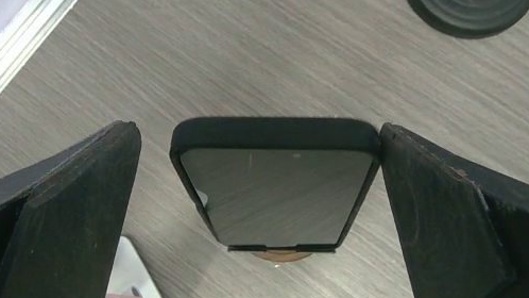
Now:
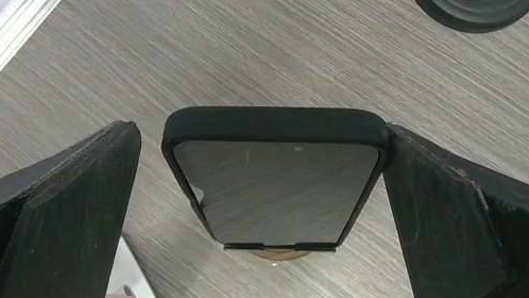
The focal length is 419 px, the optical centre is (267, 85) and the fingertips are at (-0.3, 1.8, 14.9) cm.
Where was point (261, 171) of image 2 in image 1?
[263, 175]
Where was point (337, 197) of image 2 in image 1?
[337, 200]
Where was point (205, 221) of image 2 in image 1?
[210, 224]
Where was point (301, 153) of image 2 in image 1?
[300, 159]
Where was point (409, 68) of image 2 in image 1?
[406, 74]
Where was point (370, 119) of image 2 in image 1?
[365, 128]
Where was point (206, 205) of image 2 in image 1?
[211, 209]
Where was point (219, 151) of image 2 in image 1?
[221, 159]
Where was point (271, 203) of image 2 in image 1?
[270, 207]
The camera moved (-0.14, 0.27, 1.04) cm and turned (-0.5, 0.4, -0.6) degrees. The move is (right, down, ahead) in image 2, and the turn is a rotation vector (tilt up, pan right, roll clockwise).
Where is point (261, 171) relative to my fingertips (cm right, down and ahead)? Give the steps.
In image 1: (263, 175)
Lens distortion: small
Corrected for the turn = (263, 175) rotated by (0.5, -0.4, 0.6) degrees = (259, 171)
Parallax in x = 259 - 261 = -2 px, too small to triangulate
Depth ≈ 14.6 cm
Right of the camera = (x - centre x) · depth / focal length = (261 - 267) · 14.6 / 419 = -0.2 cm
Down from the camera = (y - centre y) · depth / focal length = (171 - 85) · 14.6 / 419 = 3.0 cm
Offset = (right, down, depth) - fingertips = (-0.2, 3.0, 14.6) - (-0.3, 1.8, 14.9) = (0.1, 1.2, -0.3) cm
If I closed now, would that point be between the fingertips? yes
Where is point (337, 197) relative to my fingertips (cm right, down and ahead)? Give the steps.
In image 1: (337, 200)
Lens distortion: small
Corrected for the turn = (337, 200) rotated by (0.5, -0.4, 0.6) degrees = (333, 197)
Parallax in x = 333 - 337 = -4 px, too small to triangulate
Depth ≈ 16.9 cm
Right of the camera = (x - centre x) · depth / focal length = (337 - 267) · 16.9 / 419 = 2.8 cm
Down from the camera = (y - centre y) · depth / focal length = (197 - 85) · 16.9 / 419 = 4.5 cm
Offset = (right, down, depth) - fingertips = (2.8, 4.5, 16.9) - (-0.3, 1.8, 14.9) = (3.1, 2.7, 2.0) cm
If I closed now, would that point be between the fingertips? no
